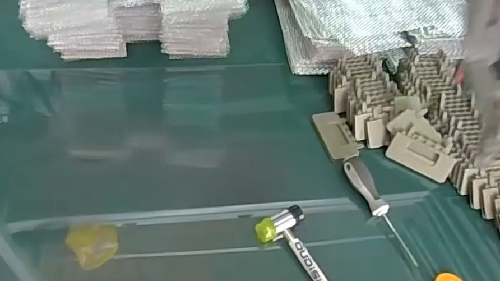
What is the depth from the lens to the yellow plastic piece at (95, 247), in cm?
101.0
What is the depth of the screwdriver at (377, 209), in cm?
56.8
